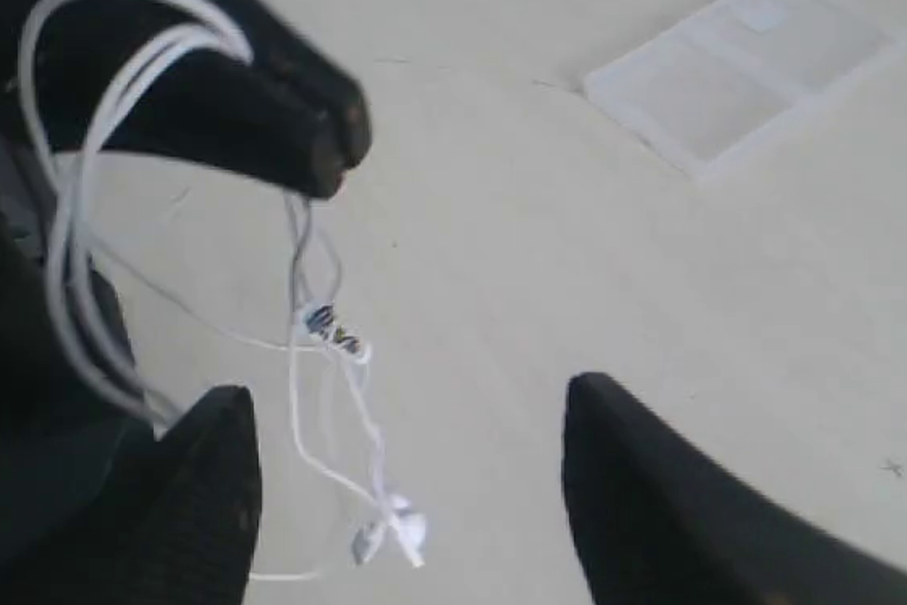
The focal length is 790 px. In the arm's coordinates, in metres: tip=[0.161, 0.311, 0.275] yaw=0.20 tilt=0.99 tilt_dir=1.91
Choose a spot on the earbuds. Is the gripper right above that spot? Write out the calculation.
Earbuds: at (392, 521)
Going straight down, the gripper lands: below the picture
Gap right in the picture ≈ -0.062 m
Gap up in the picture ≈ 0.069 m
Picture right, in the arm's axes = (cos(yaw), sin(yaw)) = (cos(0.20), sin(0.20)) = (0.980, 0.199)
Picture up, in the arm's axes = (-sin(yaw), cos(yaw)) = (-0.199, 0.980)
Move = gap right * picture right + gap up * picture up = -0.062 * (0.980, 0.199) + 0.069 * (-0.199, 0.980) = (-0.074, 0.055) m
Goal = tip + move = (0.161, 0.311) + (-0.074, 0.055) = (0.087, 0.366) m
Length of the move = sqrt((-0.074)^2 + 0.055^2) = 0.092 m
Lined up (within 0.02 m)? 0.092 >= 0.02, so no
